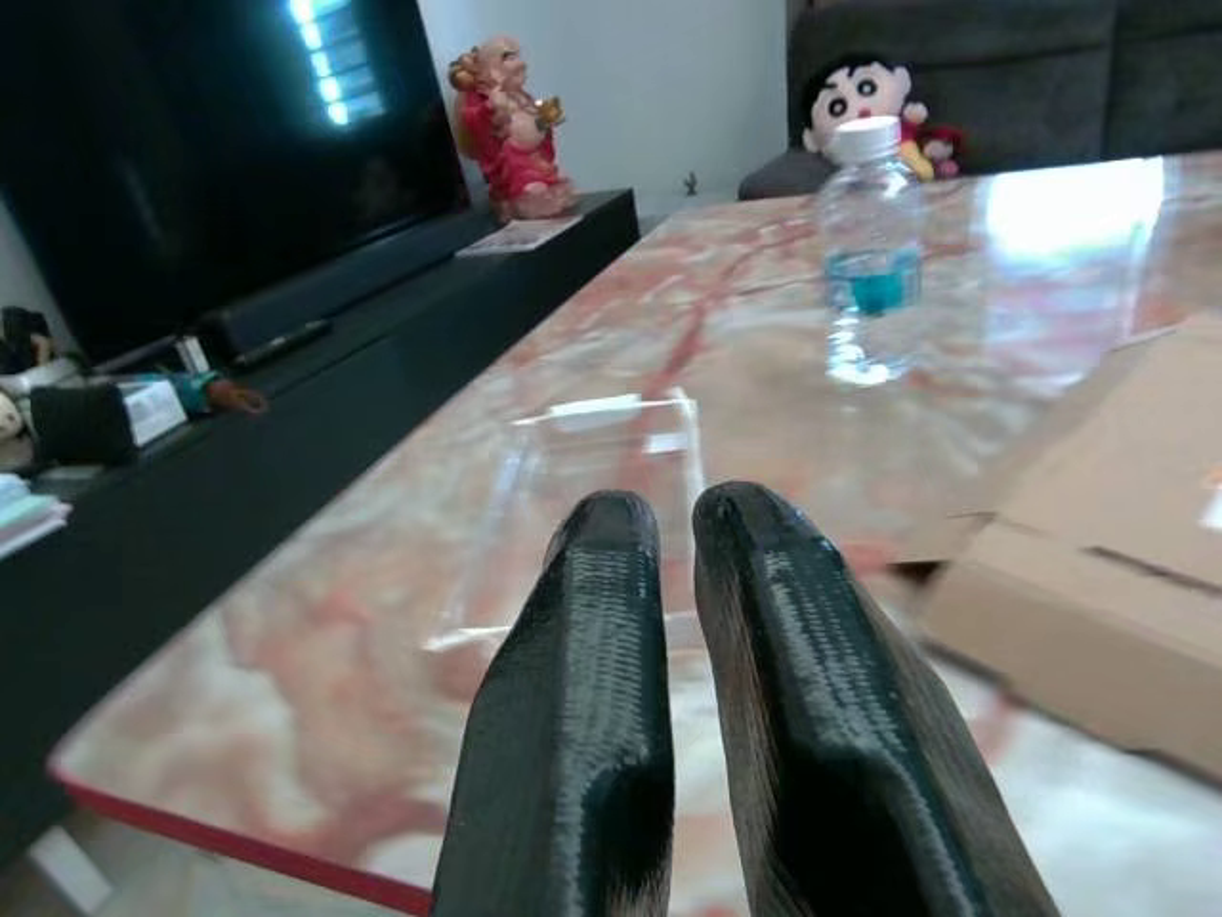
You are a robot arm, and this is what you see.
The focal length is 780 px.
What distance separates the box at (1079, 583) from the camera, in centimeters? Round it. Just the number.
24
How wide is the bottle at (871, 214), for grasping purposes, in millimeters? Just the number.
48
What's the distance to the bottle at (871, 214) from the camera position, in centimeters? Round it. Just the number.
39
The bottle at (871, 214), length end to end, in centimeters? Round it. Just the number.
14
